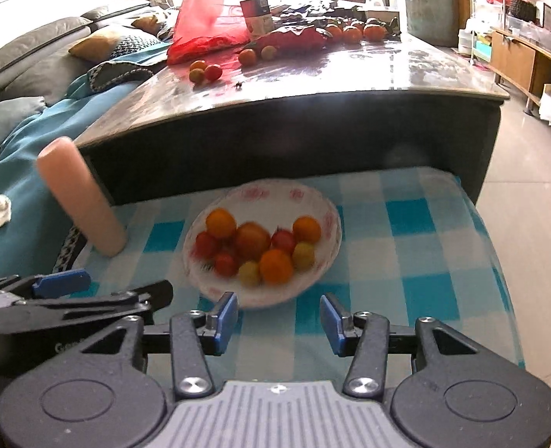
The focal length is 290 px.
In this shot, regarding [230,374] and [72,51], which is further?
[72,51]

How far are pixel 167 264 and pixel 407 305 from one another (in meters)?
0.291

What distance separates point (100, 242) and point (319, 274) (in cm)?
30.7

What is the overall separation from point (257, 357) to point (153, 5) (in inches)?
108.99

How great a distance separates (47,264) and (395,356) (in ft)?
1.500

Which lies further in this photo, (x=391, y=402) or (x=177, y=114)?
(x=177, y=114)

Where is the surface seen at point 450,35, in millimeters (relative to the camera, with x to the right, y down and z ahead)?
(1580, -1734, 1838)

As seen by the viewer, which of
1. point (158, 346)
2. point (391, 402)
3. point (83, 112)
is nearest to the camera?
point (391, 402)

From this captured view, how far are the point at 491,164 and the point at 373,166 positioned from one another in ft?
2.459

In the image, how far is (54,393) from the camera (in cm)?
4.1

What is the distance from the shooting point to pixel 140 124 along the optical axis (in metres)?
0.334

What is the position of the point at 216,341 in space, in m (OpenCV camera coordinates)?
(-0.021, 0.040, 0.093)

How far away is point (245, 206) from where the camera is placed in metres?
0.376

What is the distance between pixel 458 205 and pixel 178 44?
0.748 m

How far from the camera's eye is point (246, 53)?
436 mm

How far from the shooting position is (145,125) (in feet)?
1.097

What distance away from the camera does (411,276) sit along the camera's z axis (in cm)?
27.4

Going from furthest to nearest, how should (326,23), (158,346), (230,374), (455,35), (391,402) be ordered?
(455,35)
(326,23)
(230,374)
(158,346)
(391,402)

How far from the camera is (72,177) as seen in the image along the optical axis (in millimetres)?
287

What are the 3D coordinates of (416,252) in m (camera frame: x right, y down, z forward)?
(0.156, 0.030, 0.291)

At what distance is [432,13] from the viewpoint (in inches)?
69.18

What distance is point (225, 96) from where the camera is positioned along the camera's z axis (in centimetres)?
33.1

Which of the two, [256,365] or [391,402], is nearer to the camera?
[391,402]
